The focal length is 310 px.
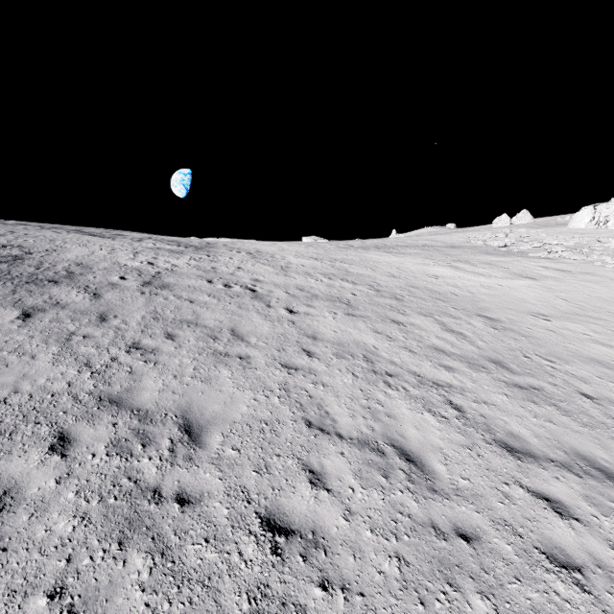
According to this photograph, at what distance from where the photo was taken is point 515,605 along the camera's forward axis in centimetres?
380

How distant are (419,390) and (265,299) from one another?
750 centimetres

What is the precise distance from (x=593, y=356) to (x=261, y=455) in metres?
12.1

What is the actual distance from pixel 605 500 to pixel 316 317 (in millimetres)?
8710

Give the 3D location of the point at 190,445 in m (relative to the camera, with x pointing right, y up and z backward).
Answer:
(-2.02, -2.40, -5.31)

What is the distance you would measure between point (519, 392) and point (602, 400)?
2.30 m

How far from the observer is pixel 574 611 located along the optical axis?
151 inches

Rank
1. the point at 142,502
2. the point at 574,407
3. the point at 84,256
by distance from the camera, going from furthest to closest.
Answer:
the point at 84,256 > the point at 574,407 > the point at 142,502

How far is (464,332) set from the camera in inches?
468

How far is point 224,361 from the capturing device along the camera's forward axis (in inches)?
316

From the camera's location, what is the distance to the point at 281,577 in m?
3.69

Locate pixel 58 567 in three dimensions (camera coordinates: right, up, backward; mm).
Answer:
(-2775, -2903, -3422)

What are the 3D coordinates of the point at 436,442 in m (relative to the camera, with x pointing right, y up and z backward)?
(2.64, -2.78, -6.28)

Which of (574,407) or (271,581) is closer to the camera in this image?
(271,581)

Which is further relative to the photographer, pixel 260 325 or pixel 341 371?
pixel 260 325

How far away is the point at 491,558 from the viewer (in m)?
4.30

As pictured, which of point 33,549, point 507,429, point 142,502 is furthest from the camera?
point 507,429

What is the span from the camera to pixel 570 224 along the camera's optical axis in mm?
33406

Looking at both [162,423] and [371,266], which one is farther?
[371,266]

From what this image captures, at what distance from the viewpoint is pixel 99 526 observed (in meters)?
3.89

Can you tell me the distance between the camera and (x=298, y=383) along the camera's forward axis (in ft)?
24.9

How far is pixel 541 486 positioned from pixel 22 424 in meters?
9.15

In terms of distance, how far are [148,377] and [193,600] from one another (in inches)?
179
